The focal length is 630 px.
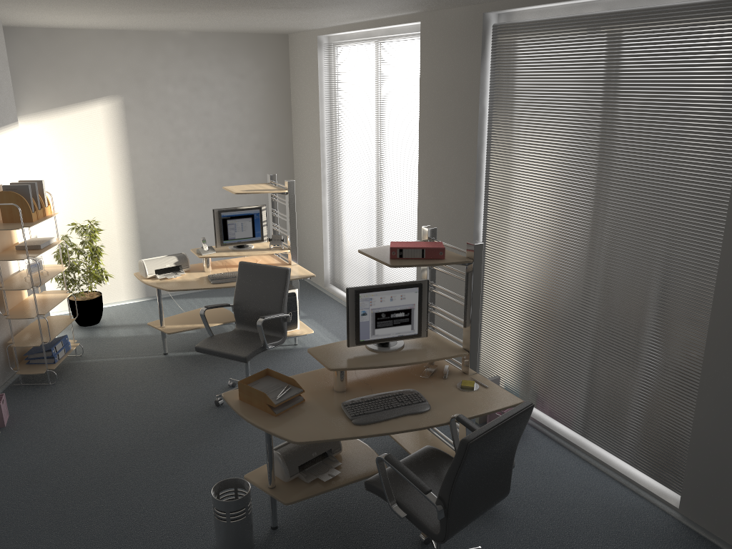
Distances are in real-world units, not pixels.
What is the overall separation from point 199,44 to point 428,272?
4.50 meters

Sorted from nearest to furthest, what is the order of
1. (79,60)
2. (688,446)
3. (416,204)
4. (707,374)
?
(707,374)
(688,446)
(416,204)
(79,60)

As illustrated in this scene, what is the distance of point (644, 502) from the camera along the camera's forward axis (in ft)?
12.7

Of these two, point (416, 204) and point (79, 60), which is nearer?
point (416, 204)

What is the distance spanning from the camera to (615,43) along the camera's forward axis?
3708 millimetres

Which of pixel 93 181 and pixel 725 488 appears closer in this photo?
pixel 725 488

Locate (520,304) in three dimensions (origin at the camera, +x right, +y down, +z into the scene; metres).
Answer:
(1.16, 0.22, 4.77)

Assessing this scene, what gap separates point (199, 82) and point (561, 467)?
5553 millimetres

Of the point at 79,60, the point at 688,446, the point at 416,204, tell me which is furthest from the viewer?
the point at 79,60

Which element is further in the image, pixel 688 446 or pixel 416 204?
pixel 416 204

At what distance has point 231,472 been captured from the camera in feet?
13.8

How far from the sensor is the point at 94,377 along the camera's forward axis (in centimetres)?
555

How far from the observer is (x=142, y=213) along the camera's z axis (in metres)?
7.24

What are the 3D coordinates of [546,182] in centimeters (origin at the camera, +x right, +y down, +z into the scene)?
(124, -63, 435)

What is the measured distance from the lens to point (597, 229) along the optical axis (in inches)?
159

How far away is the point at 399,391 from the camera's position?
3.67 metres

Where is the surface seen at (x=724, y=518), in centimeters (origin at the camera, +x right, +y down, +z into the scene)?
(197, 134, 348)

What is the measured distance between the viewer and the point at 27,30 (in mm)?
6251

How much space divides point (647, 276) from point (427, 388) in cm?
146

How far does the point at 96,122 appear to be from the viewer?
22.2 feet

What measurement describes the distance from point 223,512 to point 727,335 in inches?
113

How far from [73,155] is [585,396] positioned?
5.60 m

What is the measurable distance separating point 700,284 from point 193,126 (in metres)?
5.66
